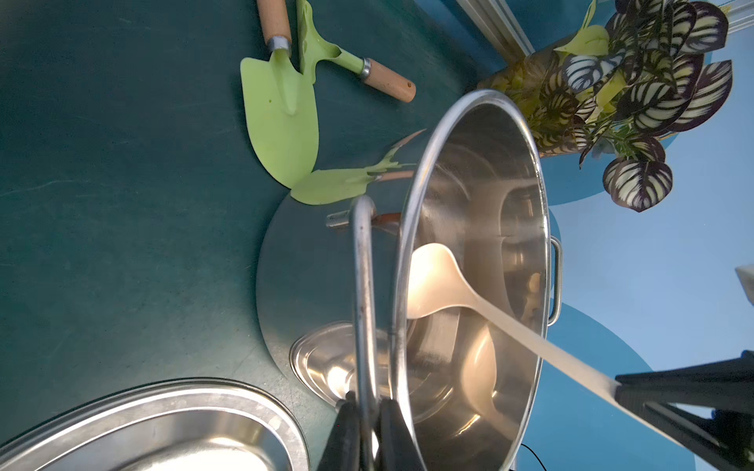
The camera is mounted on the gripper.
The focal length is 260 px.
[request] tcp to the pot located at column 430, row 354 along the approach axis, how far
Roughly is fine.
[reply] It's 15 centimetres.
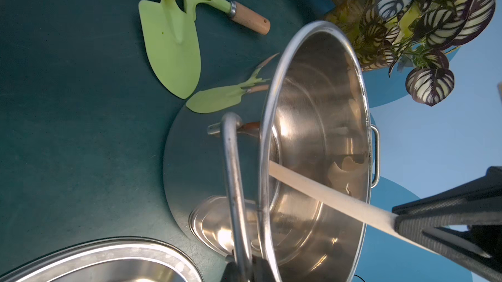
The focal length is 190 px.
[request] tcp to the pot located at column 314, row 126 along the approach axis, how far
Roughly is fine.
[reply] It's 22 centimetres.
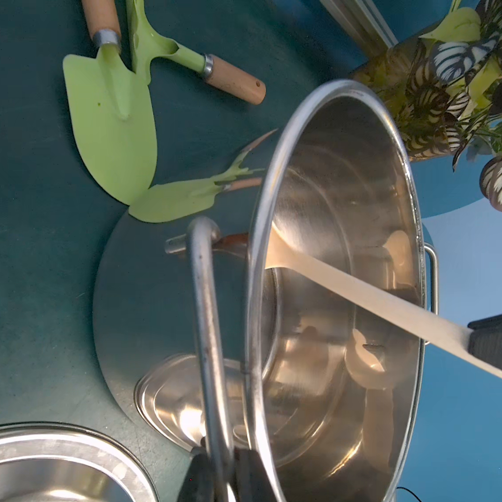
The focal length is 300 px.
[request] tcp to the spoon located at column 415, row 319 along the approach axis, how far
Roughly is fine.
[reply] It's 9 centimetres.
